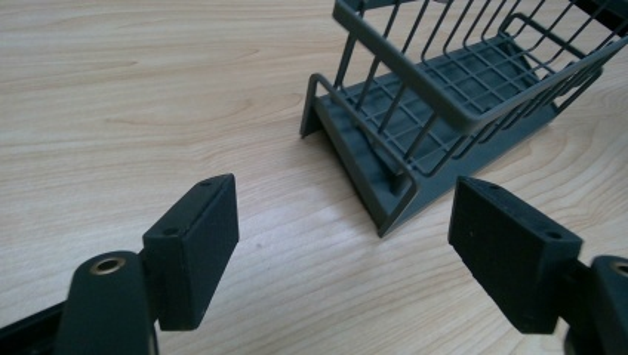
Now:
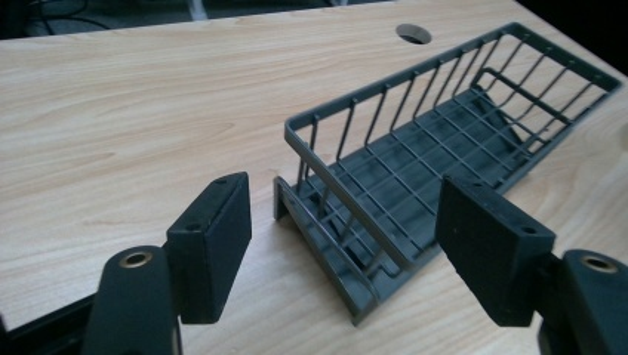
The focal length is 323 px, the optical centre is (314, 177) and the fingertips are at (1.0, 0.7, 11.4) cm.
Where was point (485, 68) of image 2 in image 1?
[514, 14]
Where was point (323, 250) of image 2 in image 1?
[356, 156]
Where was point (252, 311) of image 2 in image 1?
[276, 214]
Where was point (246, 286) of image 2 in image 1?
[270, 192]
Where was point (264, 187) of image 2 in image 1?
[290, 107]
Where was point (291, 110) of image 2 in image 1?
[315, 44]
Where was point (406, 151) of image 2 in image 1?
[438, 78]
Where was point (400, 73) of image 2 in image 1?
out of view
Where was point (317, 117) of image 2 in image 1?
[365, 3]
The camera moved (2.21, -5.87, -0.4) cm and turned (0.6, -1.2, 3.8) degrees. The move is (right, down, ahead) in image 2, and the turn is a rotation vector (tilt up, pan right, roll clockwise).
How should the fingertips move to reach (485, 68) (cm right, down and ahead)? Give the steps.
Same point in image 1: (514, 14)
Lens distortion: small
Corrected for the turn = (514, 14) rotated by (-0.6, 1.2, -3.8) degrees = (511, 3)
Shift in y = 3 - 68 = -65 px
Pixels from centre = 3 - 177 = -174 px
Depth = (focal length · move down - pixels from centre · move ahead) / shift = (323 · (-5.87) - (-174) · (-0.4)) / (-65) = (-1896.01 - 69.6) / (-65) = -1965.61 / (-65) = 30.2 cm
Right of the camera ≈ 16.1 cm
Down from the camera ≈ -10.4 cm
From the fingertips = (right, down, depth) - fingertips = (16.1, -10.4, 30.2) - (1.0, 0.7, 11.4) = (15.1, -11.1, 18.8) cm
If I closed now, would that point be between the fingertips? no
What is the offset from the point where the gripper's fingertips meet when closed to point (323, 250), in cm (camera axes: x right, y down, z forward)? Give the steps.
Same point in image 1: (356, 156)
Lens distortion: small
Corrected for the turn = (356, 156) rotated by (-0.6, 1.2, -3.8) degrees = (361, 156)
Shift in y = 156 - 250 = -94 px
Pixels from centre = 156 - 177 = -21 px
Depth = (focal length · move down - pixels from centre · move ahead) / shift = (323 · (-5.87) - (-21) · (-0.4)) / (-94) = (-1896.01 - 8.4) / (-94) = -1904.41 / (-94) = 20.3 cm
Right of the camera = (x - centre x) · depth / focal length = (323 - 314) · 20.3 / 323 = 0.6 cm
Down from the camera = (y - centre y) · depth / focal length = (250 - 177) · 20.3 / 323 = 4.6 cm
From the fingertips = (right, down, depth) - fingertips = (0.6, 4.6, 20.3) - (1.0, 0.7, 11.4) = (-0.4, 3.9, 8.9) cm
If I closed now, would that point be between the fingertips? no
